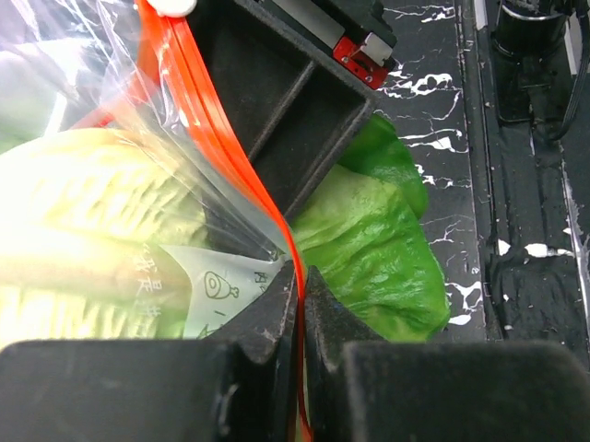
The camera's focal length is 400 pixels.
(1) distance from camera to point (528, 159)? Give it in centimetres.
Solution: 37.6
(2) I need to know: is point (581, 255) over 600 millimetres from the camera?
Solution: no
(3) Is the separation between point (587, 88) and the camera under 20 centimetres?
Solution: no
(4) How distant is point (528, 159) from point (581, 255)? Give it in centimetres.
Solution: 10.1
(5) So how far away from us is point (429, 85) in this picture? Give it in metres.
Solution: 0.434
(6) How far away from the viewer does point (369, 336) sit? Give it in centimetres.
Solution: 8.3
